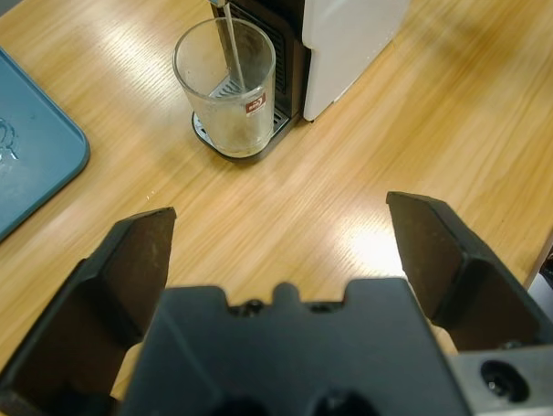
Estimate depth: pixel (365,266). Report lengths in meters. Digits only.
0.262
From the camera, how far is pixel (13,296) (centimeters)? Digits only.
25.1
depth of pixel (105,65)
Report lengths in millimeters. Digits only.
334
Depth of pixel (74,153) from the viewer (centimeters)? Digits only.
29.6
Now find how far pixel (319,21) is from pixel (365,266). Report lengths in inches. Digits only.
8.0
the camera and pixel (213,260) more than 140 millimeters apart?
Yes
